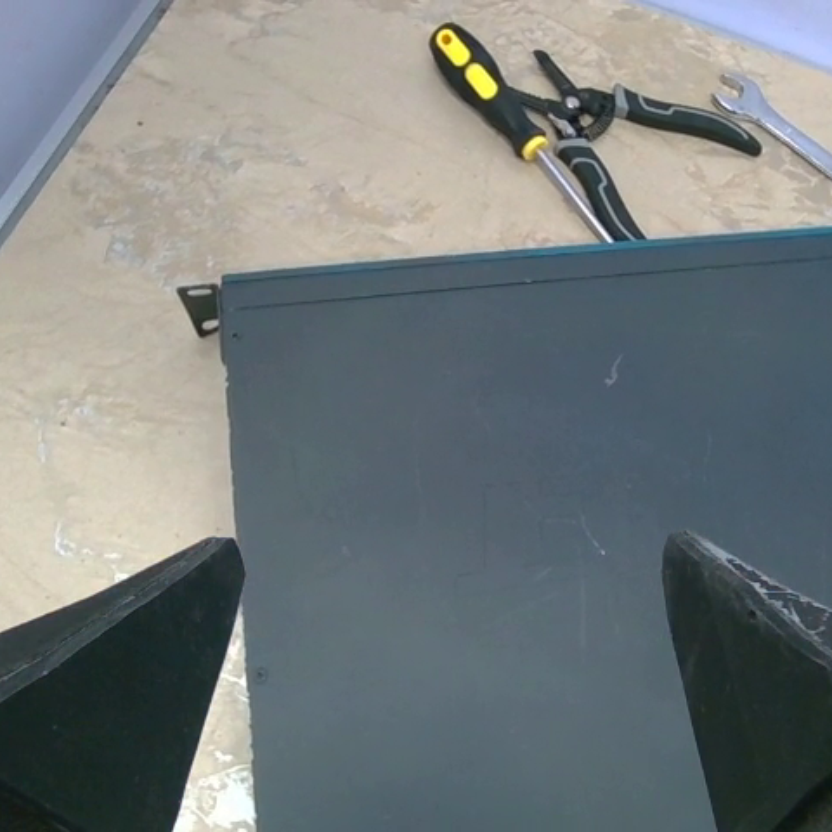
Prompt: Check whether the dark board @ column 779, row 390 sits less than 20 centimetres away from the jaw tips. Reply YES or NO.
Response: NO.

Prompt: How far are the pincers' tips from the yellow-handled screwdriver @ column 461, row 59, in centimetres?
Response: 39.3 centimetres.

